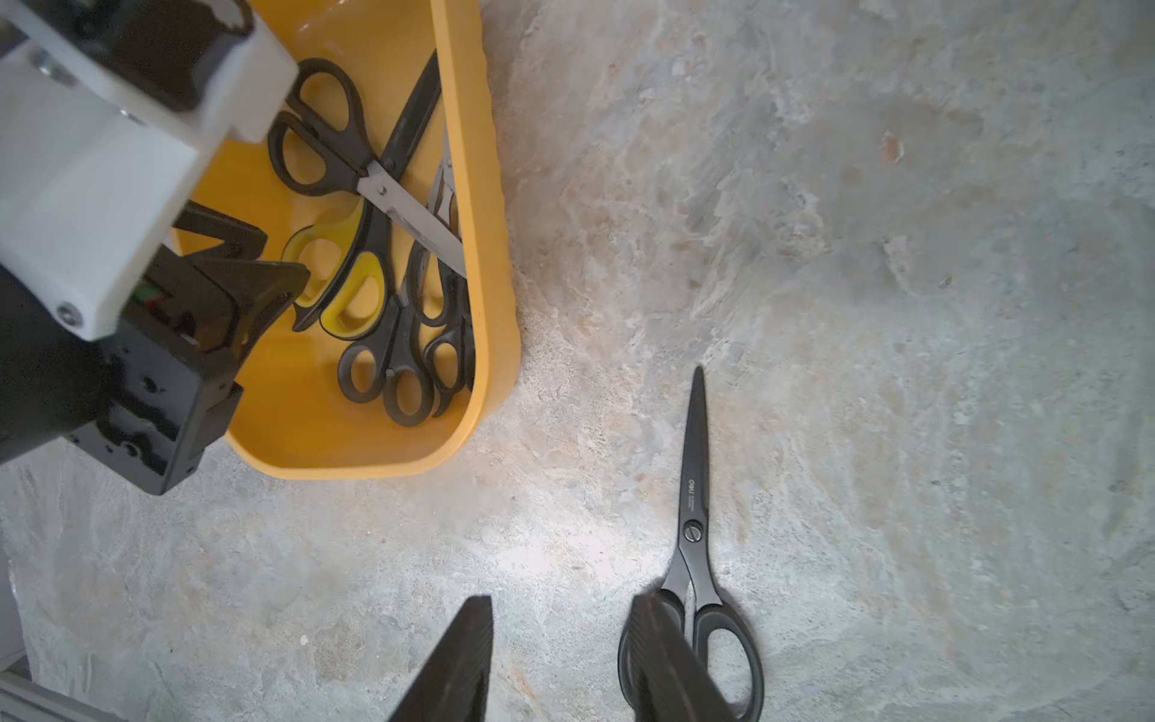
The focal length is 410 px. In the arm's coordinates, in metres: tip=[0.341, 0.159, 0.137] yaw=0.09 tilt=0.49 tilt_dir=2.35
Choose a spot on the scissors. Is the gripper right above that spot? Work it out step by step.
Scissors: pixel (716, 615)
Where the gripper would land: (638, 460)
Offset right in the picture ≈ 0.041 m
Offset up in the picture ≈ -0.067 m
Picture right, in the arm's axes = (cos(yaw), sin(yaw)) = (cos(0.09), sin(0.09)) = (0.996, 0.090)
Picture up, in the arm's axes = (-sin(yaw), cos(yaw)) = (-0.090, 0.996)
Move = offset right × picture right + offset up × picture up = 0.041 × (0.996, 0.090) + (-0.067) × (-0.090, 0.996) = (0.047, -0.063) m
Goal = tip + move = (0.341, 0.159) + (0.047, -0.063) = (0.388, 0.096) m
Distance to move = √(0.047² + (-0.063)²) = 0.079 m
Lined up (within 0.02 m)? 0.079 ≥ 0.02, so no
